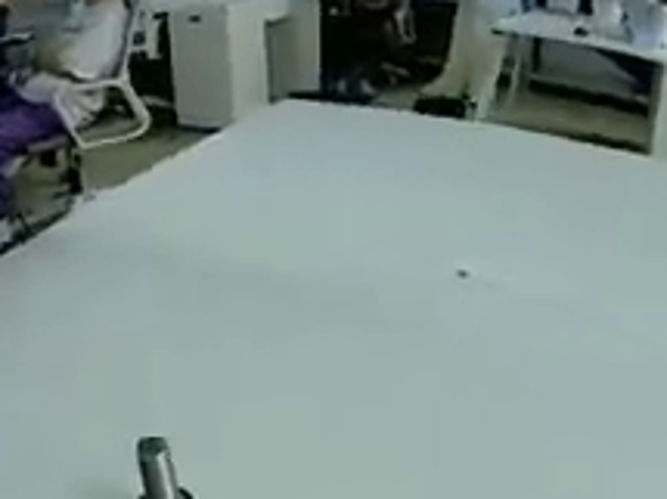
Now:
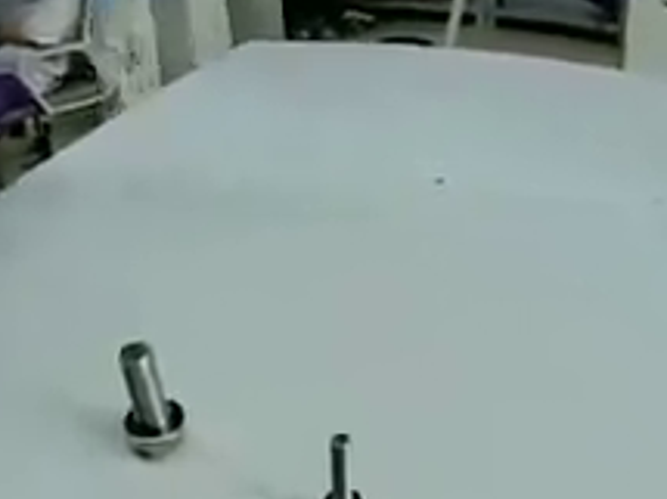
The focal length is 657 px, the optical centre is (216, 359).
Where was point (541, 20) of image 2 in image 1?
[575, 87]
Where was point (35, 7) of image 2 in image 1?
[77, 37]
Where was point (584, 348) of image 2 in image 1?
[586, 465]
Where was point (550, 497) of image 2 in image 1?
out of view
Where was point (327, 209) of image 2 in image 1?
[350, 297]
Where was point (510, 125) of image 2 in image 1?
[537, 217]
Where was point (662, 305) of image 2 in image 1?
[666, 422]
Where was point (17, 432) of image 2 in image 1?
out of view
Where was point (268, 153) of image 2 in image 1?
[296, 229]
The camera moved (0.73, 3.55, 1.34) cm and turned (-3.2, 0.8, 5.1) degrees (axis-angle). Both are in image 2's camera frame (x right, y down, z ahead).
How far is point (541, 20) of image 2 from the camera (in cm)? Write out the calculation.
Same point in image 1: (575, 87)
Lens distortion: too large to triangulate
Depth by eye ≈ 436.7 cm
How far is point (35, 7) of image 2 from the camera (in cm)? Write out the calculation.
Same point in image 1: (77, 37)
Lens distortion: too large to triangulate
Depth by eye ≈ 220.0 cm
